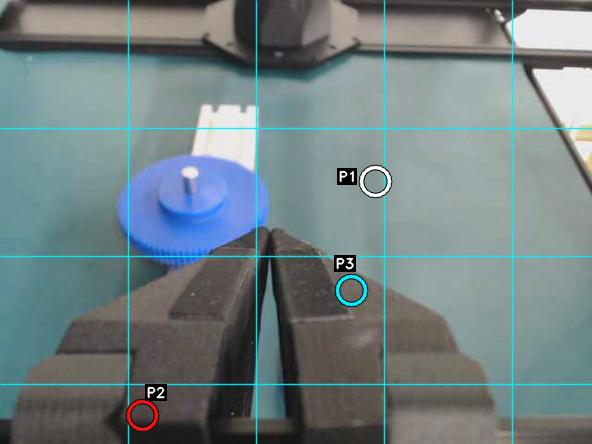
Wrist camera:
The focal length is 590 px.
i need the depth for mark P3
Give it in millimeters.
109 millimeters.
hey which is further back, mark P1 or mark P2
Mark P1.
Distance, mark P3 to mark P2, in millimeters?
47 millimeters.
